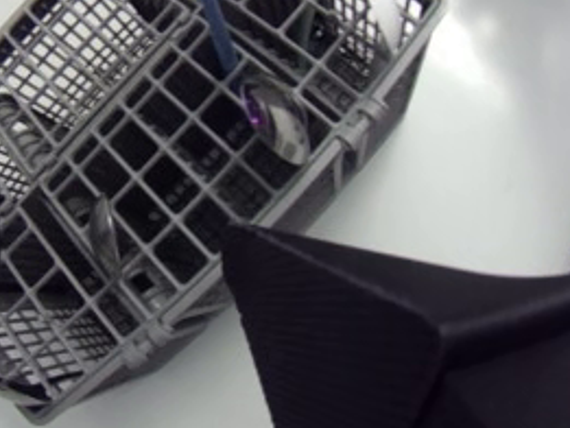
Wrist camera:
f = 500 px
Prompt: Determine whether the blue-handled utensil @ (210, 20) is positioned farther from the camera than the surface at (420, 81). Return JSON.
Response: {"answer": false}

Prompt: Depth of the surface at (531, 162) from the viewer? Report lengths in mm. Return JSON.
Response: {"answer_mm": 266}

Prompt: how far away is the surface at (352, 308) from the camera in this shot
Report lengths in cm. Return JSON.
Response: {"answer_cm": 6.5}

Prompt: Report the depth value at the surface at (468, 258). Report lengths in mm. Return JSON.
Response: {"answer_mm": 265}

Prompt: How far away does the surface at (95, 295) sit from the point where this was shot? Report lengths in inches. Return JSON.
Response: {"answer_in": 6.4}

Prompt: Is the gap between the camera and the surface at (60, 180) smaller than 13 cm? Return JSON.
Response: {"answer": false}

